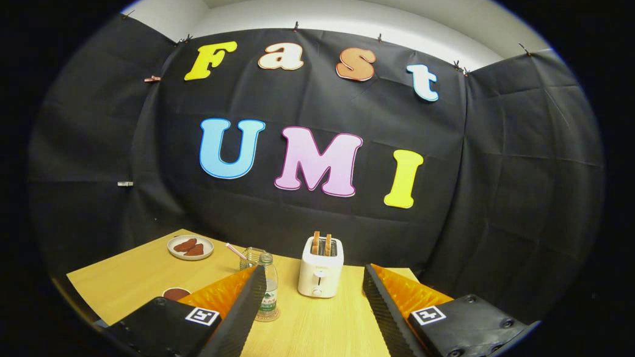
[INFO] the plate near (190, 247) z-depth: 64 centimetres
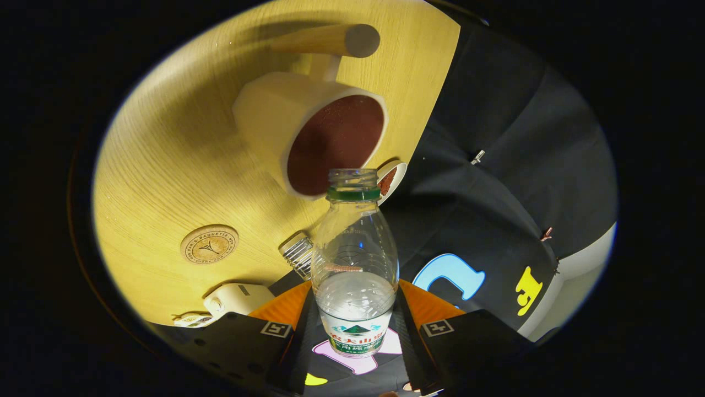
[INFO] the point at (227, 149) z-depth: 13 centimetres
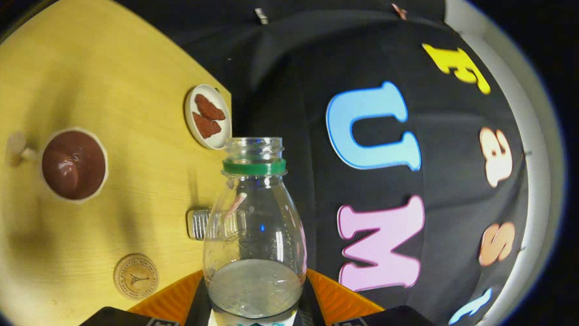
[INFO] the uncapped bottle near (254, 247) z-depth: 9 centimetres
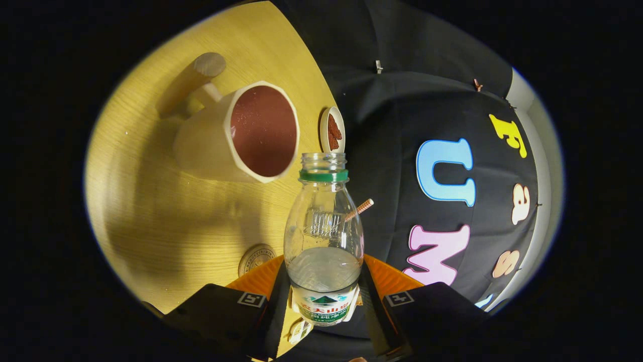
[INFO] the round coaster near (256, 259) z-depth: 20 centimetres
